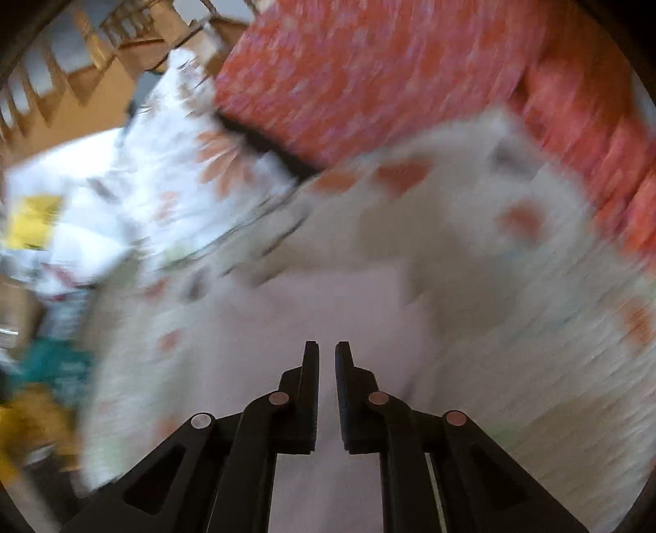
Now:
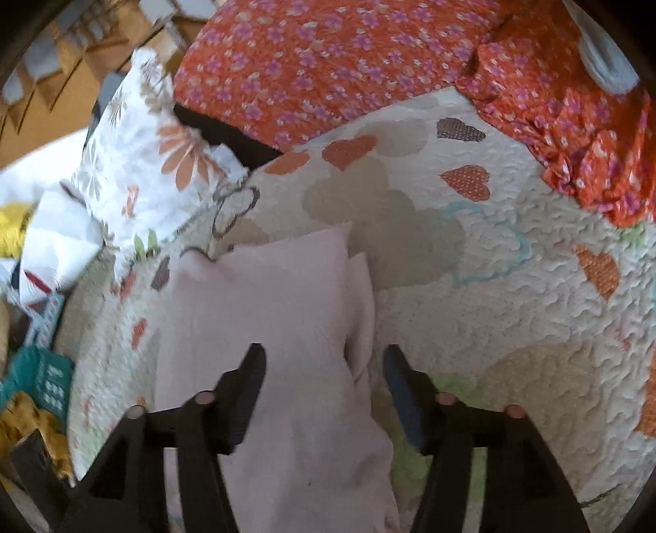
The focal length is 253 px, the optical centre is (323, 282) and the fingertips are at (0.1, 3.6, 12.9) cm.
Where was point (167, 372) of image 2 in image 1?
[200, 387]
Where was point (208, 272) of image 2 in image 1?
[252, 293]
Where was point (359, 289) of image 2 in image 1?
[418, 333]
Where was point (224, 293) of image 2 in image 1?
[268, 318]
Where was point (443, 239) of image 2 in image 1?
[497, 289]
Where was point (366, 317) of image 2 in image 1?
[425, 363]
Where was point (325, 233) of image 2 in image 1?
[381, 271]
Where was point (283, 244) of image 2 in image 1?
[336, 274]
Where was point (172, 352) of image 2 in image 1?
[208, 369]
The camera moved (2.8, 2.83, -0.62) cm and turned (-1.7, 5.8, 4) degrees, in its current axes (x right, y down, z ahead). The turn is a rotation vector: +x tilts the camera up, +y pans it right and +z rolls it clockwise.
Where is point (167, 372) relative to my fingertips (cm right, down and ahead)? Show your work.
Match in image 1: (200, 387)
Lens distortion: too large to triangulate
Depth: about 18.7 cm
Right of the camera: about -14.2 cm
Down from the camera: about 8.1 cm
From the fingertips = (right, down, depth) - fingertips = (-14.2, 8.1, 18.7) - (0.1, 3.6, 12.9) = (-14.3, 4.5, 5.8) cm
Between the fingers? no
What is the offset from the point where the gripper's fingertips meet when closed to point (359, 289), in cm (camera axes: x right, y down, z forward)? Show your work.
Match in image 1: (418, 333)
Lens distortion: too large to triangulate
Depth: about 18.9 cm
Right of the camera = (x - centre x) * depth / focal length = (359 - 323) * 18.9 / 253 = 2.7 cm
Down from the camera = (y - centre y) * depth / focal length = (289 - 282) * 18.9 / 253 = 0.5 cm
From the fingertips = (right, down, depth) - fingertips = (2.7, 0.5, 18.9) - (0.1, 3.6, 12.9) = (2.6, -3.1, 6.0) cm
Between the fingers? no
